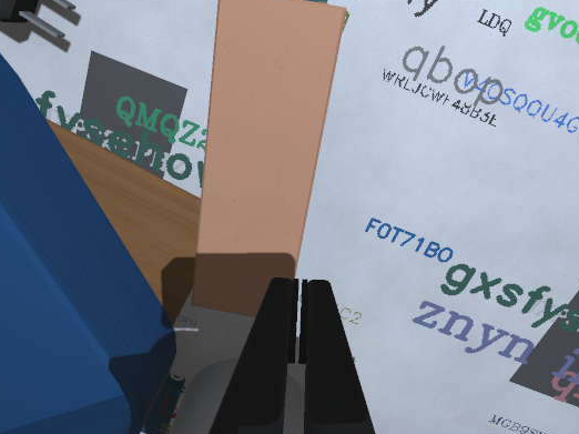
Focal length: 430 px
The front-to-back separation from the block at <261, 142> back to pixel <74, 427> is 3.2 in.
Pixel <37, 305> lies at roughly 9.6 in from the camera.
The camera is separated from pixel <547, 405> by 9.7 in.
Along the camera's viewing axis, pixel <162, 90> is 7.7 in out.
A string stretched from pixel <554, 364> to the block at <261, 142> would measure 7.9 in.
